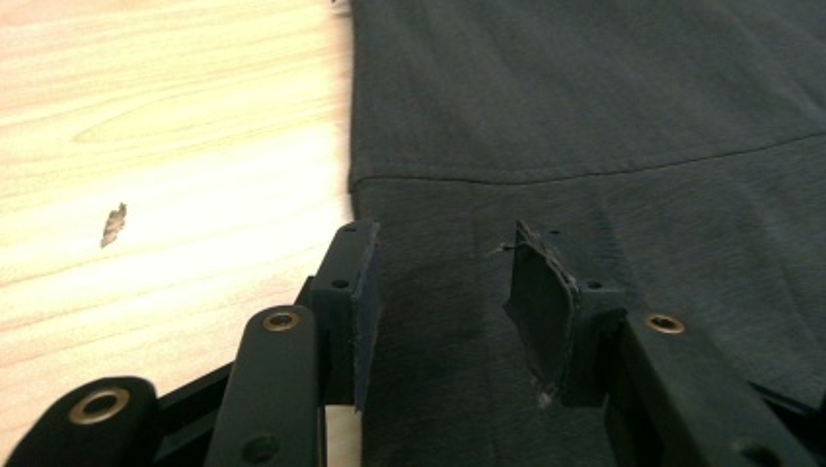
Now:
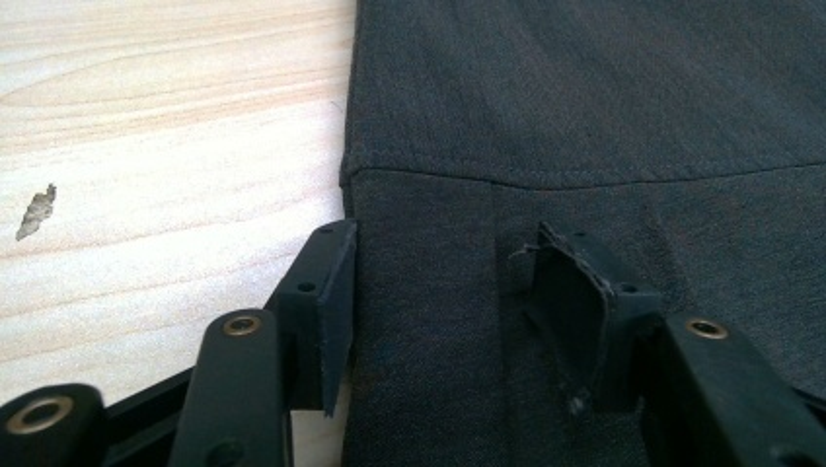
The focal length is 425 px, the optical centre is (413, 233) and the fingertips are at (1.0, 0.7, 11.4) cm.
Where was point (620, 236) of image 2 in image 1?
[574, 219]
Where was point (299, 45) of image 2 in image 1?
[306, 78]
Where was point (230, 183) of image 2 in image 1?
[261, 194]
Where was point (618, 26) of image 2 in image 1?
[573, 46]
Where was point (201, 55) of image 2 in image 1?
[229, 92]
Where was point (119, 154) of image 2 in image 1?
[172, 176]
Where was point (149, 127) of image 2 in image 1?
[193, 153]
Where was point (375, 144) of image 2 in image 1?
[374, 158]
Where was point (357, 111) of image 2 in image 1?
[359, 132]
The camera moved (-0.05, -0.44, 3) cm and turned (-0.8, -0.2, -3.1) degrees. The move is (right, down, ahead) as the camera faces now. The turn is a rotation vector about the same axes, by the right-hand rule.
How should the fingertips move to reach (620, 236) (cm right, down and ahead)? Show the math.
In image 1: (574, 219)
Lens distortion: small
Without the rotation = (574, 219) rotated by (0.8, 0.2, 3.1) degrees = (576, 222)
Parallax in x = 576 − 620 = -44 px
Pixels from centre = 576 − 413 = 163 px
Depth = (focal length × move right − pixels from centre × move ahead) / parallax = (425 × (-0.05) − 163 × 3) / (-44) = (-21.25 − 489) / (-44) = -510.25 / (-44) = 11.6 cm
Right of the camera = (x − centre x) × depth / focal length = (620 − 413) × 11.6 / 425 = 5.6 cm
Down from the camera = (y − centre y) × depth / focal length = (236 − 233) × 11.6 / 425 = 0.1 cm
Offset = (right, down, depth) − fingertips = (5.6, 0.1, 11.6) − (1.0, 0.7, 11.4) = (4.6, -0.6, 0.2) cm
Would the fingertips close on that exact spot? maybe
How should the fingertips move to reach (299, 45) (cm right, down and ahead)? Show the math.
In image 1: (306, 78)
Lens distortion: small
Without the rotation = (306, 78) rotated by (0.8, 0.2, 3.1) degrees = (316, 66)
Parallax in y = 66 − 45 = 21 px
Pixels from centre = 66 − 233 = -167 px
Depth = (focal length × move down − pixels from centre × move ahead) / parallax = (425 × (-0.44) − (-167) × 3) / 21 = (-187 − (-501)) / 21 = 314 / 21 = 15.0 cm
Right of the camera = (x − centre x) × depth / focal length = (299 − 413) × 15.0 / 425 = -4.0 cm
Down from the camera = (y − centre y) × depth / focal length = (45 − 233) × 15.0 / 425 = -6.6 cm
Offset = (right, down, depth) − fingertips = (-4.0, -6.6, 15.0) − (1.0, 0.7, 11.4) = (-5.0, -7.3, 3.6) cm
Would the fingertips close on that exact spot? no
